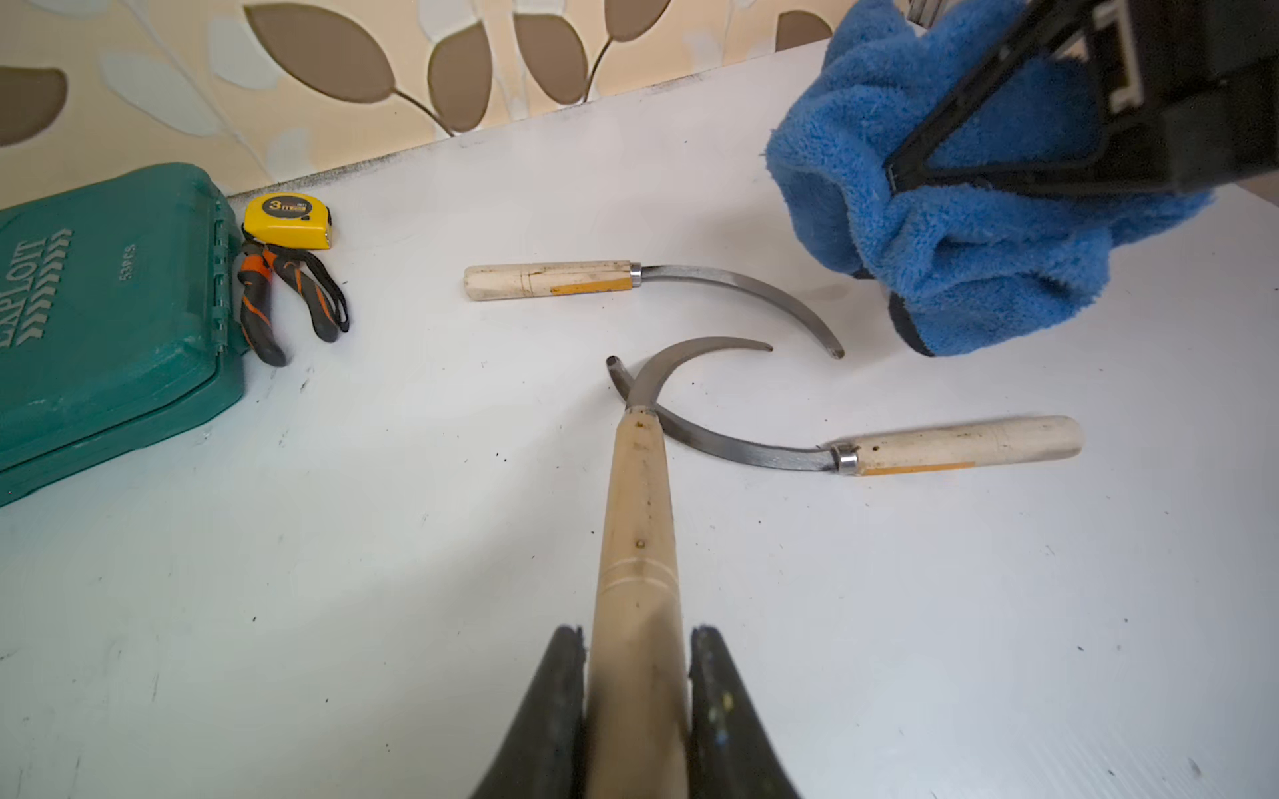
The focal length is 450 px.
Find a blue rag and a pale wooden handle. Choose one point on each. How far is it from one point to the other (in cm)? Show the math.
Blue rag: at (988, 262), depth ≈ 17.5 cm
Pale wooden handle: at (637, 708), depth ≈ 7.9 cm
Offset across the image ≈ 17.1 cm
Depth offset = 17.5 - 7.9 = 9.6 cm
Total distance = √(offset across the image² + depth offset²) = √(17.1² + 9.6²) = 19.6 cm
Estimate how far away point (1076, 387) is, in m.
0.293
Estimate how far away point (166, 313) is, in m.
0.279
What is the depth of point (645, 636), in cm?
9.2
